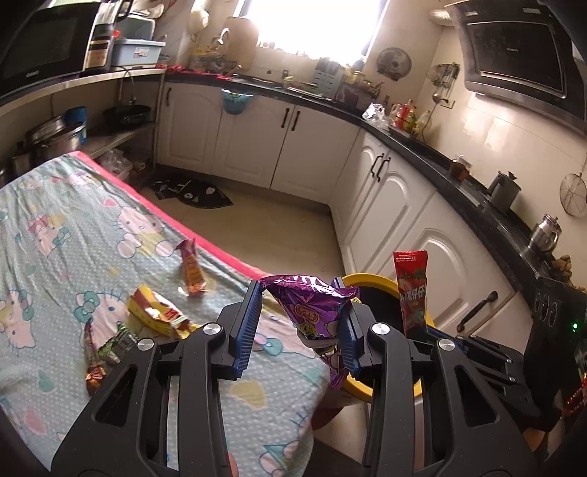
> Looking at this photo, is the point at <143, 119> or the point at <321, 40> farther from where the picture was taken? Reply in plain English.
That would be the point at <321, 40>.
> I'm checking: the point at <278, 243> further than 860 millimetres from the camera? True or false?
True
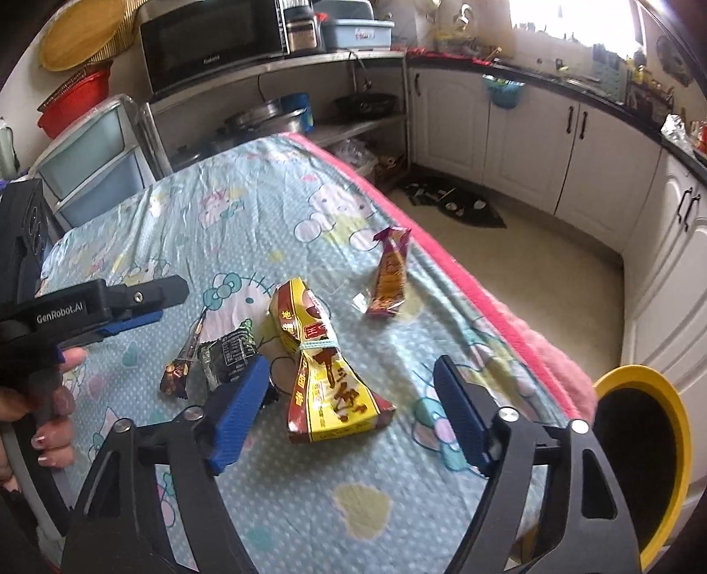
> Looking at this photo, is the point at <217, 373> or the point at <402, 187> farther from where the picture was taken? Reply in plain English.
That would be the point at <402, 187>.
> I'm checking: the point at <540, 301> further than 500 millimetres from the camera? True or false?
True
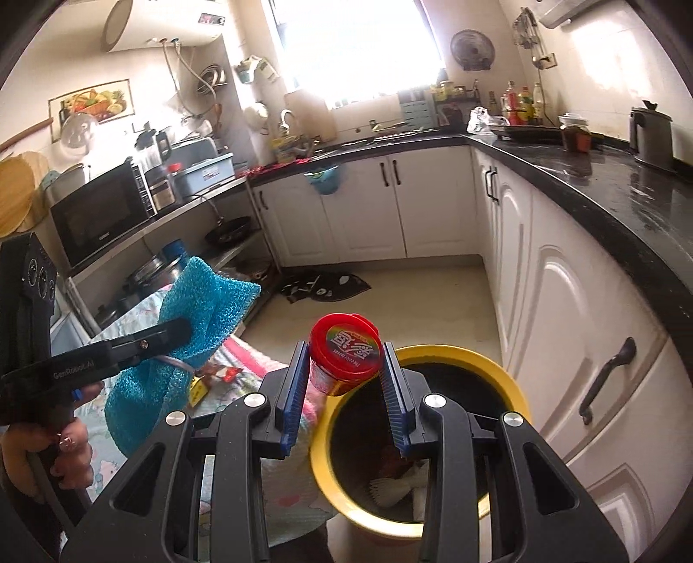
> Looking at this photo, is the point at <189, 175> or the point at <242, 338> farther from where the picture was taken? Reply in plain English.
That would be the point at <242, 338>.
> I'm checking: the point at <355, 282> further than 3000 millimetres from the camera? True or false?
False
